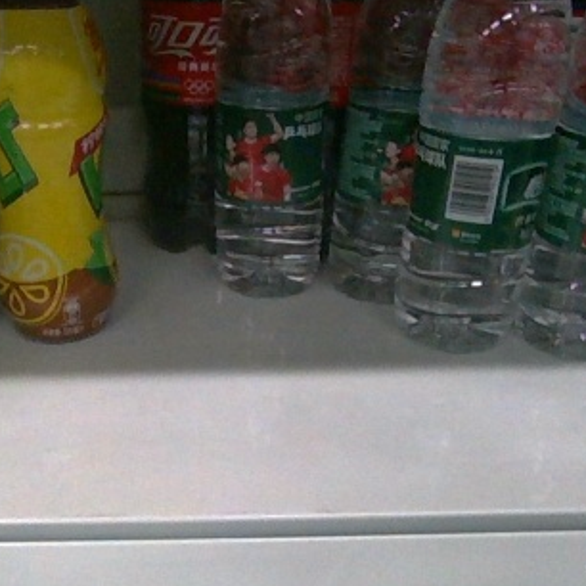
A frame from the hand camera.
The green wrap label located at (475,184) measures 5.9 centimetres across.
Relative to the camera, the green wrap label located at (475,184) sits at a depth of 36.6 centimetres.
